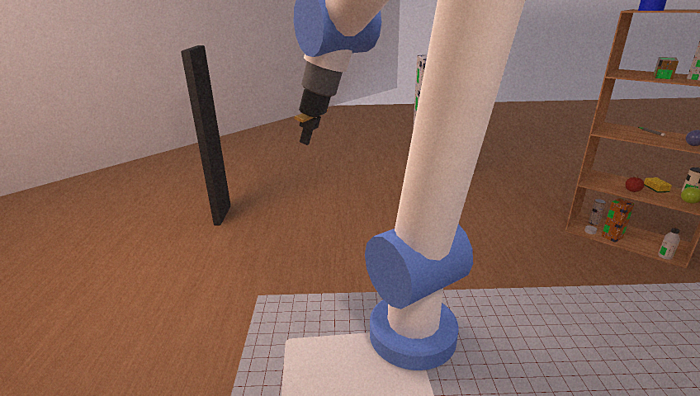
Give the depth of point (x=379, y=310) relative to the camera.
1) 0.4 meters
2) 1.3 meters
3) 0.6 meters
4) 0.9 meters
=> 3
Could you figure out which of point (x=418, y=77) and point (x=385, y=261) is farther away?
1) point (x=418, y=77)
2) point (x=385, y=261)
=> 1
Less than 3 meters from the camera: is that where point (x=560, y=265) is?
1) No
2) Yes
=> 2
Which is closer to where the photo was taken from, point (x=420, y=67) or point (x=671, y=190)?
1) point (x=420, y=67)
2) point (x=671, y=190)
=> 2
